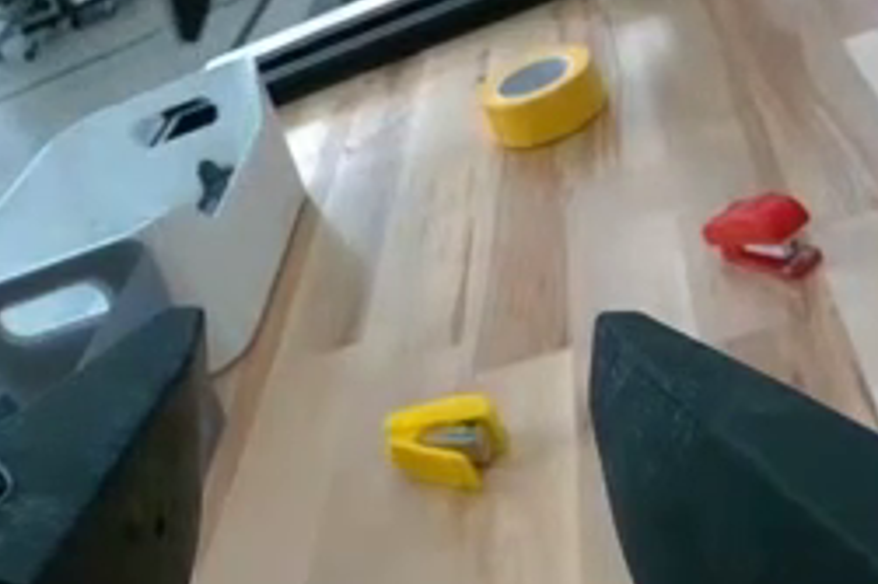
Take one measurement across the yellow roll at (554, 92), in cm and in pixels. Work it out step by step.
Actual span ≈ 5.9 cm
Edges: (487, 121), (597, 74)
Span in the image = √((597 - 487)² + (121 - 74)²) = 120 px
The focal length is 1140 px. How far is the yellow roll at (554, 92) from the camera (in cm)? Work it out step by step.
Distance from the camera = focal length × actual span / span in the image = 1140 × 5.9 / 120 = 56.0 cm
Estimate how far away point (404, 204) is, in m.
0.582
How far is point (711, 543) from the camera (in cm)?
8.3
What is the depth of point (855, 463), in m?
0.073
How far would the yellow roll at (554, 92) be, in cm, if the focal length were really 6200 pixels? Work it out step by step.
Distance from the camera = focal length × actual span / span in the image = 6200 × 5.9 / 120 = 304.8 cm
